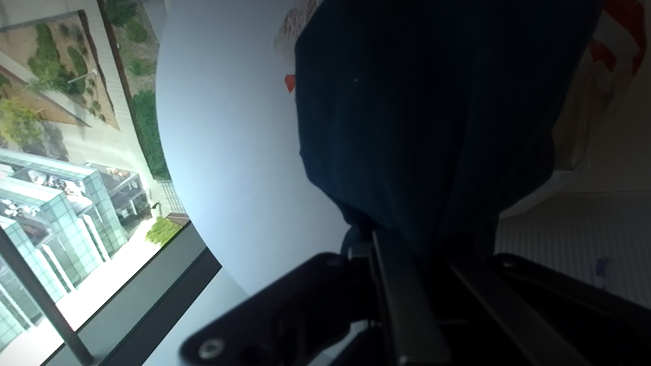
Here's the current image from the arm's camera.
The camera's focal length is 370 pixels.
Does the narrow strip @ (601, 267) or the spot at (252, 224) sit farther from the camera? the spot at (252, 224)
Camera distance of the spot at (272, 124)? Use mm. 576 mm
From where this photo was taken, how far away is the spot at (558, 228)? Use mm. 414 mm
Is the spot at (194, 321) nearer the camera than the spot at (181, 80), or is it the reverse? the spot at (181, 80)
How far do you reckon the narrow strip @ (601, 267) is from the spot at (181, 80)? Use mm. 609 mm
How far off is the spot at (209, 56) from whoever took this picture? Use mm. 552 mm
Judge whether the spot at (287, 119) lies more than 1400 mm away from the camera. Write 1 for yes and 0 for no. 0
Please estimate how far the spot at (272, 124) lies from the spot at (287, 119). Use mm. 31 mm
